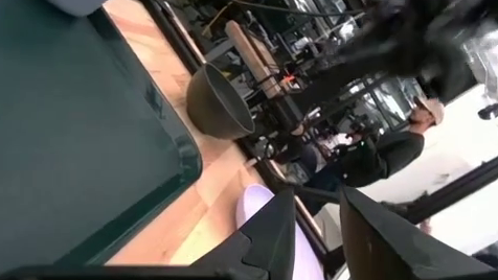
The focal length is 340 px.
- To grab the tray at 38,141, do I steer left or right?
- Left.
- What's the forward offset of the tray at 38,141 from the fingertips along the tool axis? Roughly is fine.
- 169 millimeters.
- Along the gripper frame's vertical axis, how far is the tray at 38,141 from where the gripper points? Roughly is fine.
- Down 39 millimeters.
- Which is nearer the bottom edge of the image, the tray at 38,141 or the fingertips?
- The fingertips.
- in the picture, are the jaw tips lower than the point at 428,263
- No.
